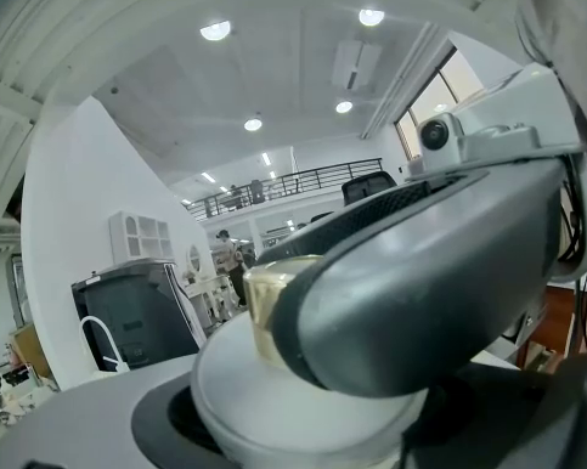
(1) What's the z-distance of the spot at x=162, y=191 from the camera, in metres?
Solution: 3.19 meters from the camera.
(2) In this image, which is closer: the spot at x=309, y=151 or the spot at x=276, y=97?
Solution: It looks like the spot at x=276, y=97 is nearer.
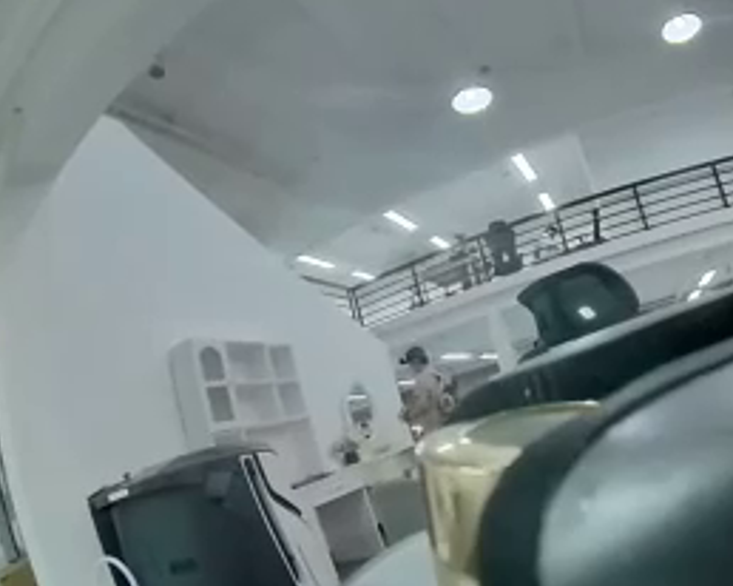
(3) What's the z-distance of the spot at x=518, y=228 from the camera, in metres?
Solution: 6.69 meters from the camera.
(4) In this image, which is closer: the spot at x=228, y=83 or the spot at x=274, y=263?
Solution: It looks like the spot at x=274, y=263 is nearer.
